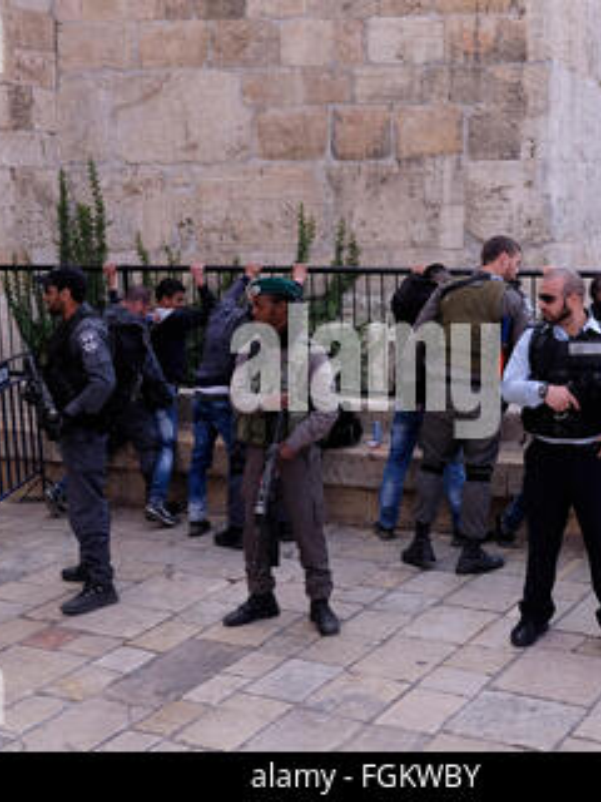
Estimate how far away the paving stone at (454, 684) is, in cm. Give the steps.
Edge pixels: (425, 676), (481, 688)
True size: about 26.1 cm
Apparent size = sqrt((481 - 425)^2 + (688 - 676)^2) = 57 px
Focal length: about 1190 px
Distance from the camera = focal length * true size / apparent size = 1190 * 26.1 / 57 = 544.9 cm
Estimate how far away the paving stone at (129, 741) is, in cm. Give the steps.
Edge pixels: (99, 747), (155, 746)
True size: about 23.0 cm
Apparent size = sqrt((155 - 99)^2 + (747 - 746)^2) = 56 px
Distance from the camera = focal length * true size / apparent size = 1190 * 23.0 / 56 = 488.8 cm
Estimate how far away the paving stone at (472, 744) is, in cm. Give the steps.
Edge pixels: (428, 741), (523, 747)
True size: about 37.9 cm
Apparent size = sqrt((523 - 428)^2 + (747 - 741)^2) = 95 px
Distance from the camera = focal length * true size / apparent size = 1190 * 37.9 / 95 = 474.7 cm
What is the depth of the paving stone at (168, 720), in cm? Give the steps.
Edge pixels: (147, 732), (200, 704)
True size: about 25.6 cm
Apparent size = sqrt((200 - 147)^2 + (732 - 704)^2) = 60 px
Distance from the camera = focal length * true size / apparent size = 1190 * 25.6 / 60 = 507.7 cm
